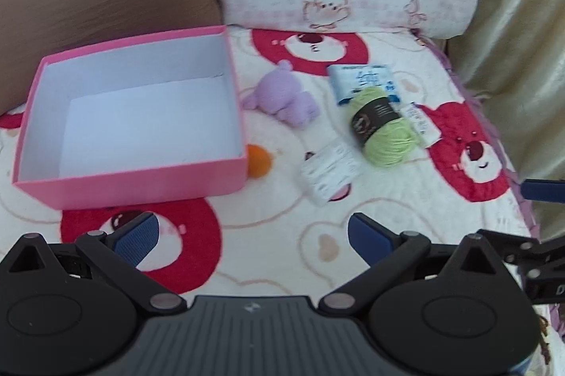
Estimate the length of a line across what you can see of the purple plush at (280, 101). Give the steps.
Physical span ~ 9.6 cm
Endpoints: (261, 79), (303, 128)
Apparent span = sqrt((303 - 261)**2 + (128 - 79)**2) = 65 px
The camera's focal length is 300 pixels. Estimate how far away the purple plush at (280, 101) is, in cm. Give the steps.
Depth = focal length * physical span / apparent span = 300 * 9.6 / 65 = 44.3 cm
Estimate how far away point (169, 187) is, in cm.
33.0
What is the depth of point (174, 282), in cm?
32.4
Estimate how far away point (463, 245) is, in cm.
7.7
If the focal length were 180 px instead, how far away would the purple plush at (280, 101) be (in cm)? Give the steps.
Depth = focal length * physical span / apparent span = 180 * 9.6 / 65 = 26.6 cm
